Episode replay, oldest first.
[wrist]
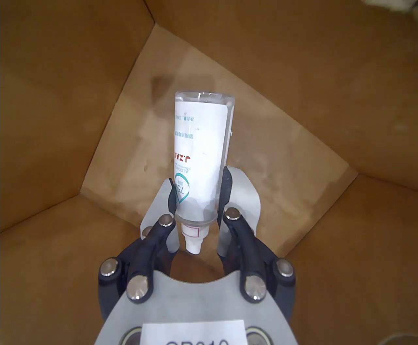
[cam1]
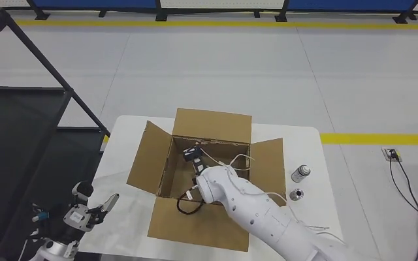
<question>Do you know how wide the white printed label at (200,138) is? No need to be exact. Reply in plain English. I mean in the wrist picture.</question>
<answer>The true width of the white printed label at (200,138) is 3 cm.</answer>
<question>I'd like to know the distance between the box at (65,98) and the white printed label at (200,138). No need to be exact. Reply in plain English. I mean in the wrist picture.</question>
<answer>The distance separating the box at (65,98) and the white printed label at (200,138) is roughly 11 cm.</answer>
